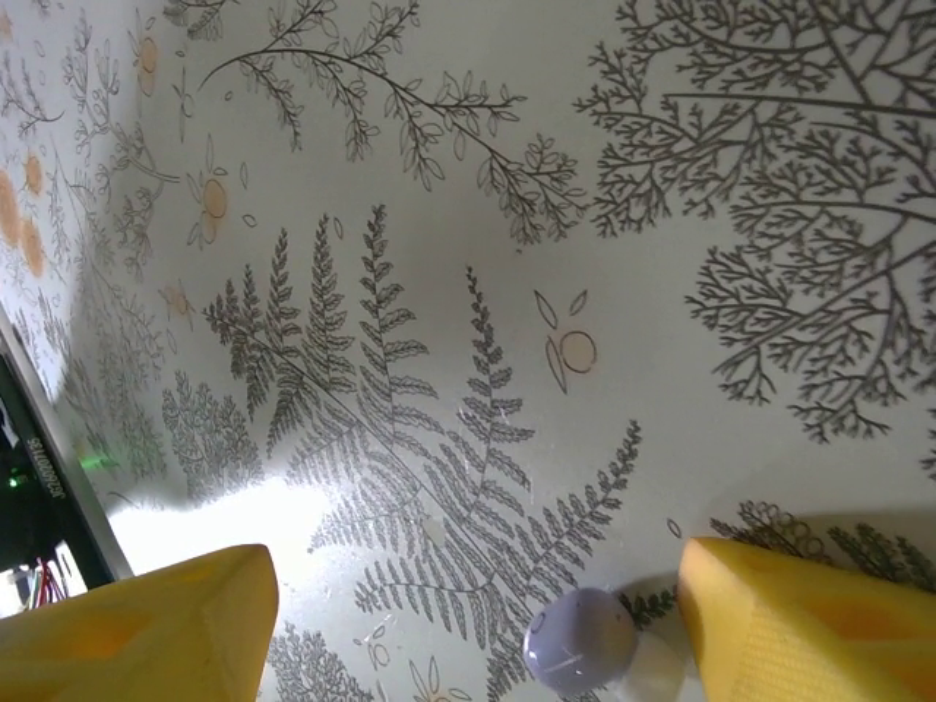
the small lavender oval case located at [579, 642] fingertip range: 2.1 cm
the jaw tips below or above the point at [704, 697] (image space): above
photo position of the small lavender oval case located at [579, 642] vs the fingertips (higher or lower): lower
